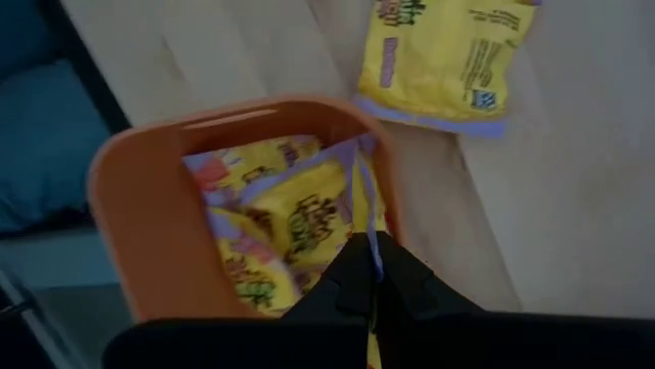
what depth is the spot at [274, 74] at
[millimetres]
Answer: It's roughly 200 mm from the lens.
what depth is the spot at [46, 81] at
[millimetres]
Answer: It's roughly 479 mm from the lens.
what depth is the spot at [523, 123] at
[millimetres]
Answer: It's roughly 176 mm from the lens.
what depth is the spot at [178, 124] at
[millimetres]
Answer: It's roughly 140 mm from the lens.
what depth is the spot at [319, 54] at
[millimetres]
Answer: It's roughly 190 mm from the lens.
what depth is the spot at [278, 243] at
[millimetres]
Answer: It's roughly 196 mm from the lens.
